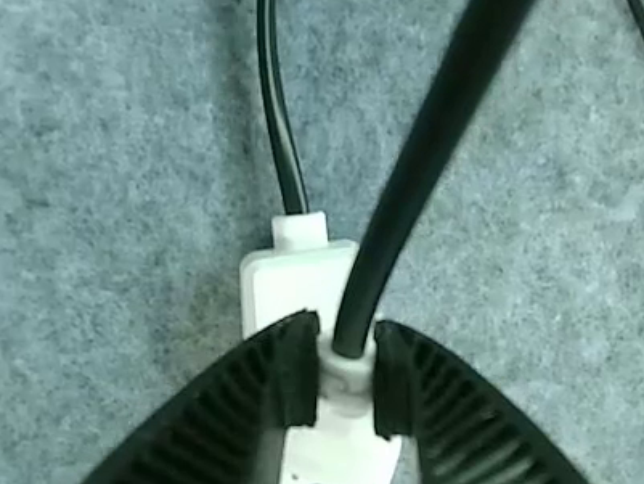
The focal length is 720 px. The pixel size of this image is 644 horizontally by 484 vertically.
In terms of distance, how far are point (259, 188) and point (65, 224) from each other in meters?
0.040

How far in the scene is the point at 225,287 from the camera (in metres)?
0.164

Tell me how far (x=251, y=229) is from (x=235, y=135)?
2.1 cm

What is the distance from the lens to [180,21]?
15.7 centimetres

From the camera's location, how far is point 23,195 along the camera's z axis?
0.502 feet

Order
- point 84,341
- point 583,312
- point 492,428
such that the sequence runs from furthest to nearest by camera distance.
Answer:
point 583,312
point 84,341
point 492,428

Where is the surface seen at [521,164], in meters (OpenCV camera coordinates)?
(0.049, -0.019, 0.176)

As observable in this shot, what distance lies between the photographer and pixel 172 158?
0.159m

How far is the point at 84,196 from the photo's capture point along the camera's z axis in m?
0.156

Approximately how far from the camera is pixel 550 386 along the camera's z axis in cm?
18.1

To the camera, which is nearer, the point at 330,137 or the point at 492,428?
the point at 492,428

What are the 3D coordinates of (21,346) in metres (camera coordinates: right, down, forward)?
(-0.061, 0.021, 0.156)

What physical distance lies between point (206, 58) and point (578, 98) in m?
0.092

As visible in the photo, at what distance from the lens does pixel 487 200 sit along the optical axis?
175mm

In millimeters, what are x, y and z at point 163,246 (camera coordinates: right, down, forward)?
(-34, 1, 160)

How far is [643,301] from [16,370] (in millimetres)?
149

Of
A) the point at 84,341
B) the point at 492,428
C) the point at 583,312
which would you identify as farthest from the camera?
the point at 583,312

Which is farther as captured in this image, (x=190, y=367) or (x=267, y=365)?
(x=190, y=367)

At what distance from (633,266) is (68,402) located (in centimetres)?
13.9

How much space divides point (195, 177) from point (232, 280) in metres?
0.024

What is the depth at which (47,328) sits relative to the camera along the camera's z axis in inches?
6.17

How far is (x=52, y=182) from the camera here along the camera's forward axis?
0.154 meters

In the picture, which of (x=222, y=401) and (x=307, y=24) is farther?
(x=307, y=24)
